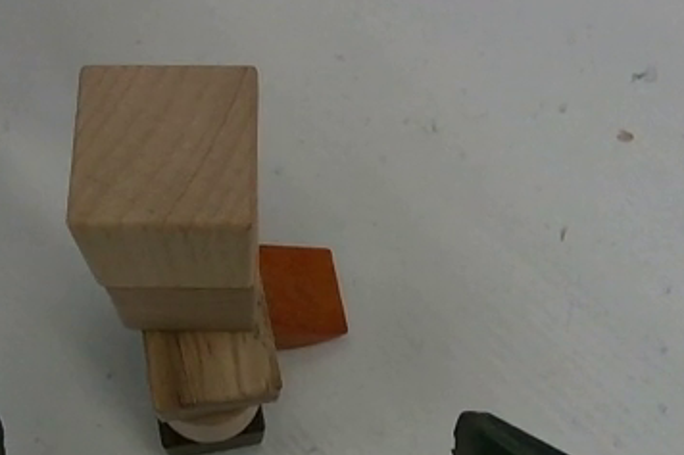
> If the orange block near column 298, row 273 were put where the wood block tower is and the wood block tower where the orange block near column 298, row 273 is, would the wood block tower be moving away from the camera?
Yes
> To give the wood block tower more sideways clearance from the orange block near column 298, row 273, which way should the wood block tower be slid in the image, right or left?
Left
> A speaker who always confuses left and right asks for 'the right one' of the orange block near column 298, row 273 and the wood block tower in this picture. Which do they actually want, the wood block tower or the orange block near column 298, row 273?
The wood block tower
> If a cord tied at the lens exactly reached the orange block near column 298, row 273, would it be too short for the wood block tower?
No
